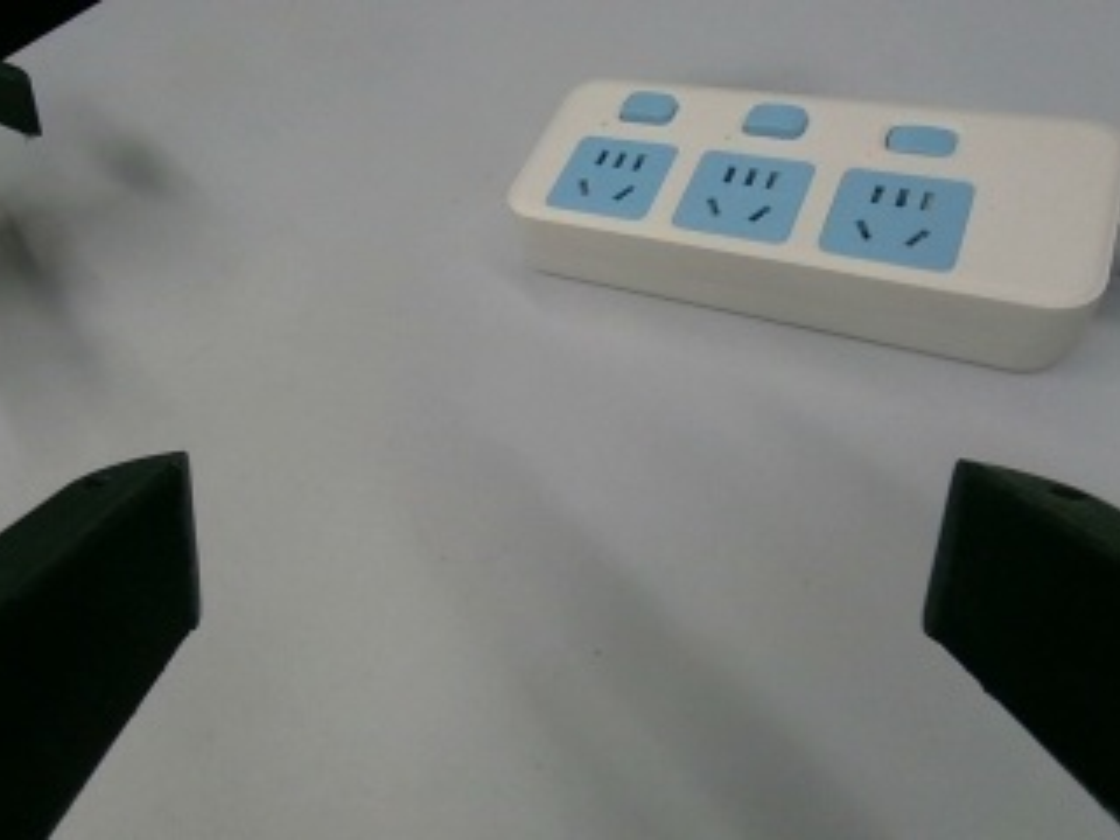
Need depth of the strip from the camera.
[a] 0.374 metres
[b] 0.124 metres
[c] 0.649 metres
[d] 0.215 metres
[d]
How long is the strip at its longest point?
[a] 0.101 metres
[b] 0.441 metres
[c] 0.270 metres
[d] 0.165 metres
[d]
